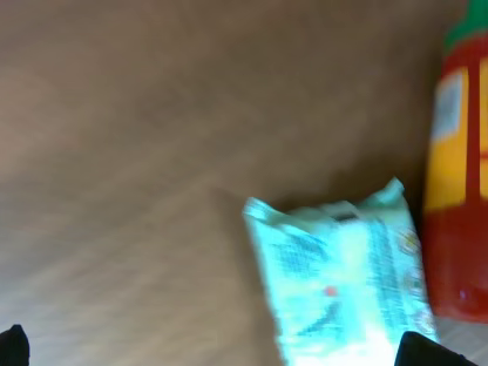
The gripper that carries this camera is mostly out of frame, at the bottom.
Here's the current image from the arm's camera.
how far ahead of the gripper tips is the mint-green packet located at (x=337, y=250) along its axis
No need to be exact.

0.09 meters or so.

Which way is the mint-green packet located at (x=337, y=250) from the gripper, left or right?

Should be right.

